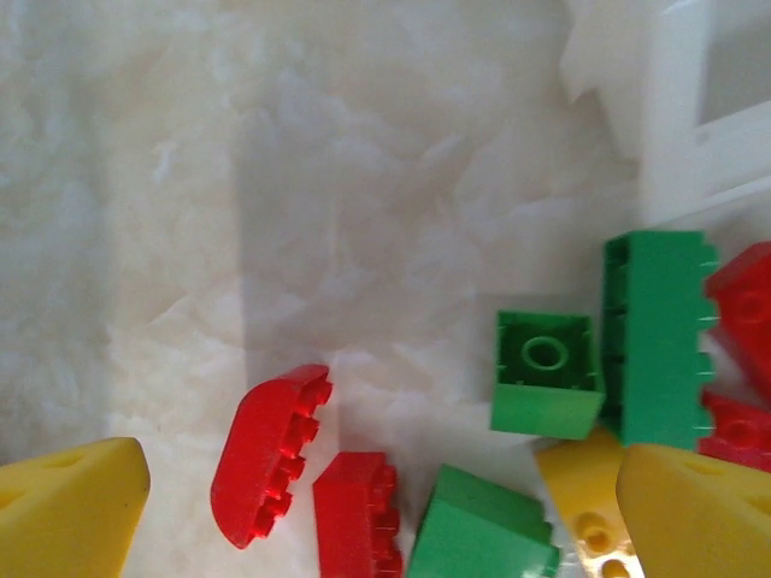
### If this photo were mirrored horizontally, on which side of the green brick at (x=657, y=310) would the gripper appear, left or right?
right

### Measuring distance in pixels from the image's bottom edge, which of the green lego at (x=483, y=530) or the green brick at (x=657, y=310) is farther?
the green brick

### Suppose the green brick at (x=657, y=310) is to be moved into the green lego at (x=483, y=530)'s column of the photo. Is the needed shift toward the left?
yes

